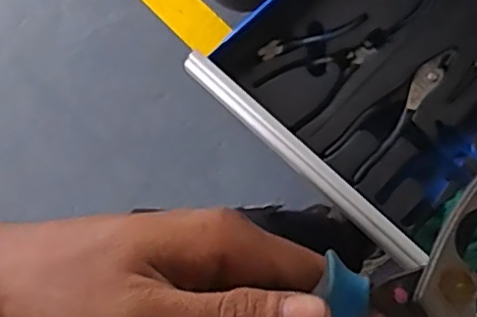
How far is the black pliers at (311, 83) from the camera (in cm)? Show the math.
Opposite edges: (379, 27), (286, 127)
Actual size across the line of sight ≈ 16.1 cm
Size in the image = √((379 - 286)² + (127 - 27)²) = 137 px
Focal length ≈ 620 px
Depth = focal length · actual size / size in the image = 620 · 16.1 / 137 = 72.9 cm
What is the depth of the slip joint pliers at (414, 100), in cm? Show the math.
Opposite edges: (454, 52), (345, 163)
Actual size across the line of sight ≈ 18.0 cm
Size in the image = √((454 - 345)² + (163 - 52)²) = 156 px
Depth = focal length · actual size / size in the image = 620 · 18.0 / 156 = 71.5 cm
